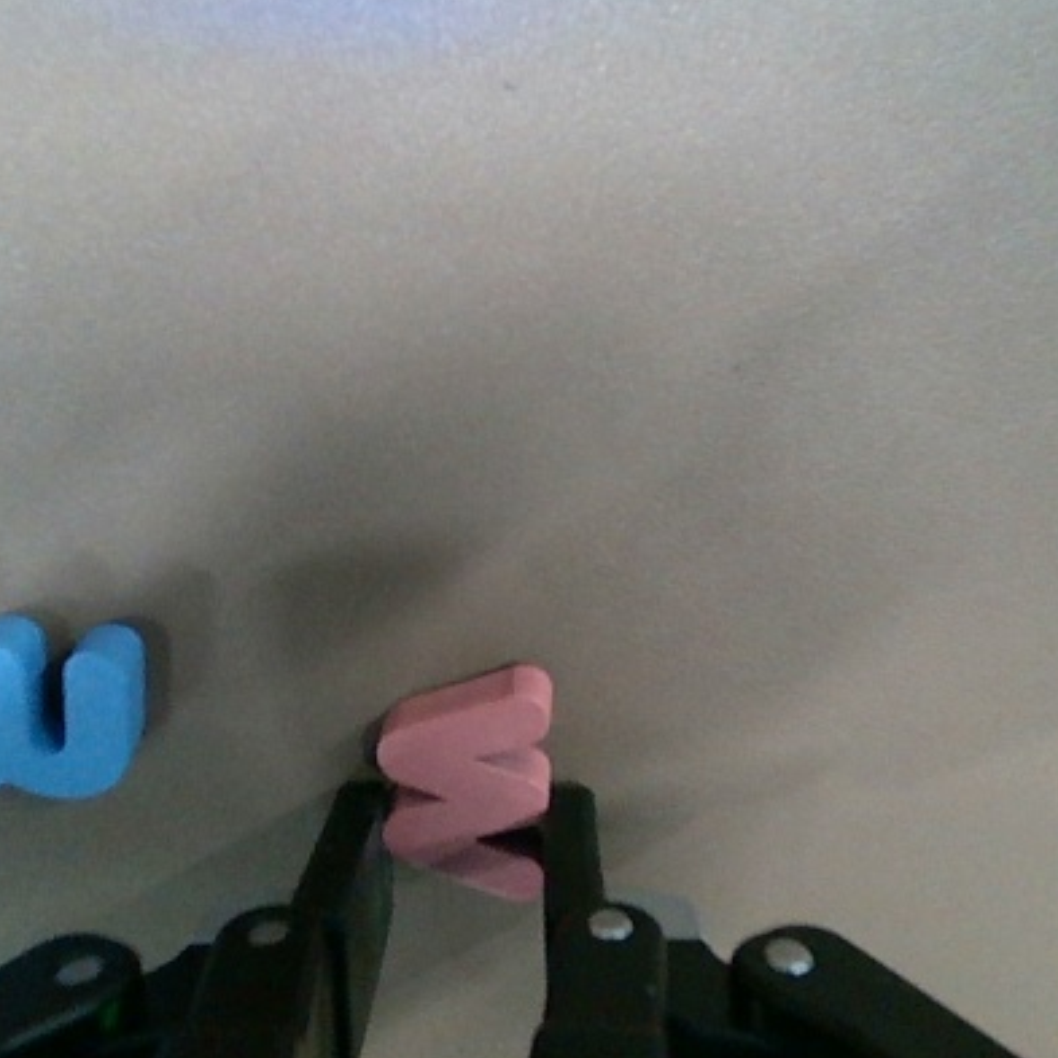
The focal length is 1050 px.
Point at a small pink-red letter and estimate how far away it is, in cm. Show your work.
Position in the image: (467, 779)
Edge pixels: (385, 779), (549, 784)
Size in pixels = sqrt((549 - 385)**2 + (784 - 779)**2) = 164 px
True size ~ 2.3 cm
Depth = focal length * true size / size in pixels = 1050 * 2.3 / 164 = 14.7 cm
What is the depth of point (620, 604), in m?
0.148
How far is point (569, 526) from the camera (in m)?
0.143
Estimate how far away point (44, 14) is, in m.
0.116
